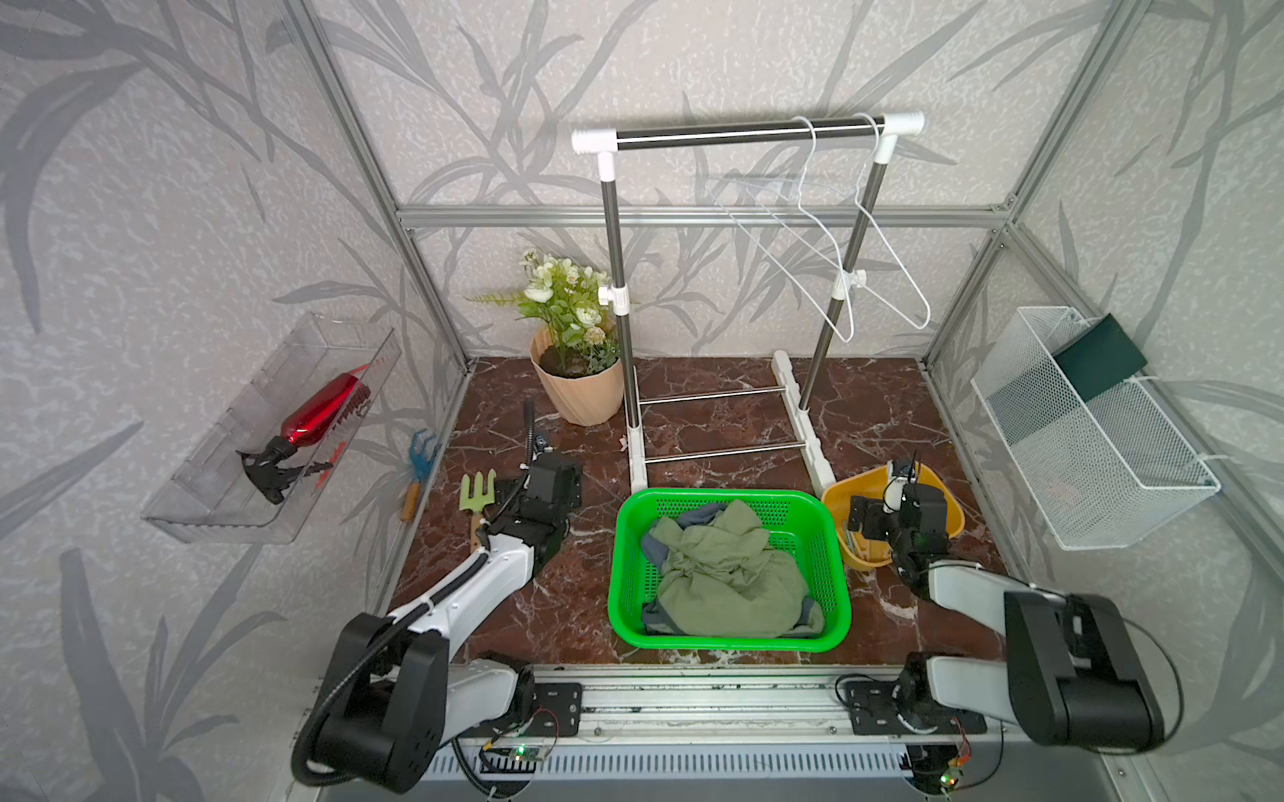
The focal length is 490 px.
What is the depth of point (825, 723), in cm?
74.0
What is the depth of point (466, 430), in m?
1.09
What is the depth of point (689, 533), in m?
0.81
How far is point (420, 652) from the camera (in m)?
0.42
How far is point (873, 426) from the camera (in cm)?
110.7
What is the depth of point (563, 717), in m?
0.74
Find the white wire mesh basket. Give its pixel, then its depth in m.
(1104, 482), 0.630 m
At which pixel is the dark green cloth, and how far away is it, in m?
(1087, 362), 0.748 m
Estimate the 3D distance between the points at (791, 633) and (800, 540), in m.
0.20
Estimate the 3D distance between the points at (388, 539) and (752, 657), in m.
0.72
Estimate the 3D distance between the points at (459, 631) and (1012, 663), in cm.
53.1
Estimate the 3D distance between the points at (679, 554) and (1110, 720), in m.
0.55
